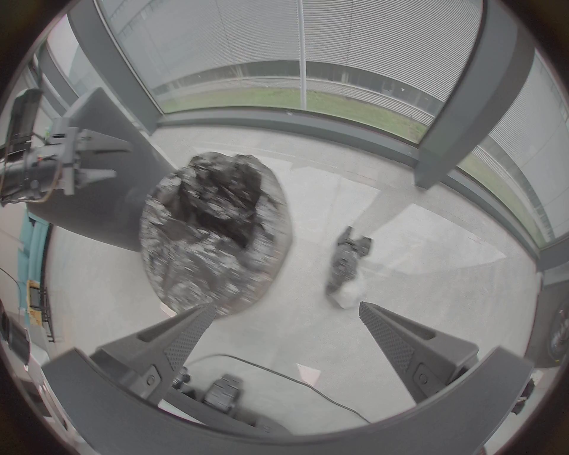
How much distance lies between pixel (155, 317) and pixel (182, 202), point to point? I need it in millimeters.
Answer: Just about 455 millimeters.
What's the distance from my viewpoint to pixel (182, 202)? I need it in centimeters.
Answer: Pixel (182, 202) sits about 22.1 centimeters away.
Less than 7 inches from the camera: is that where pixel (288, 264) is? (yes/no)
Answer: No
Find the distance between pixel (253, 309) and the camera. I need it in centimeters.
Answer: Somewhere near 37.1 centimeters.
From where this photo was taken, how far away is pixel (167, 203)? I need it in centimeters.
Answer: That's 20.3 centimeters.
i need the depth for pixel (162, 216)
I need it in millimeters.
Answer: About 200 millimeters.
